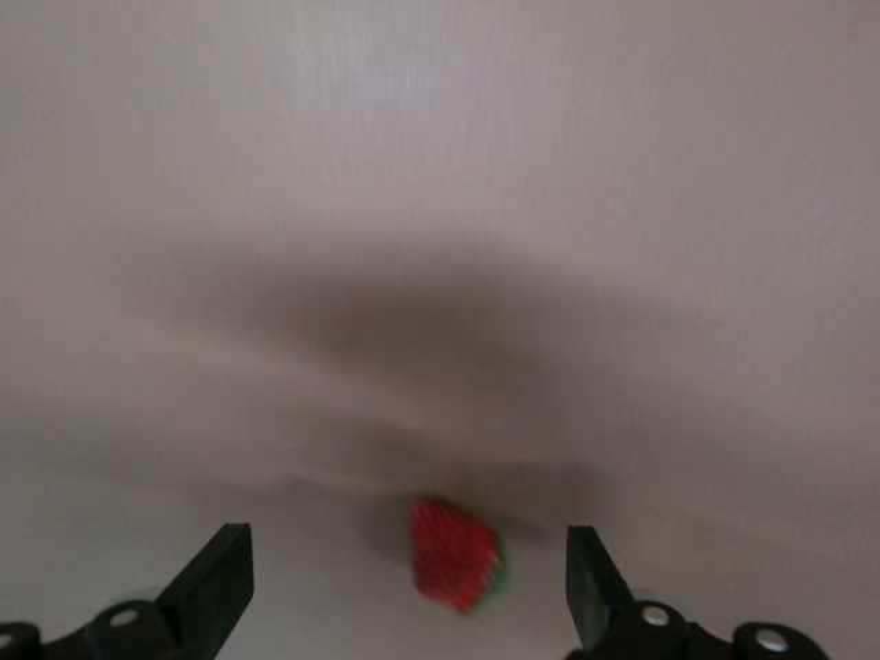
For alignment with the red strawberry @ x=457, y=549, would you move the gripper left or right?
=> right
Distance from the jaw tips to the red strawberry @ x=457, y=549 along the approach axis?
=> about 1.1 centimeters
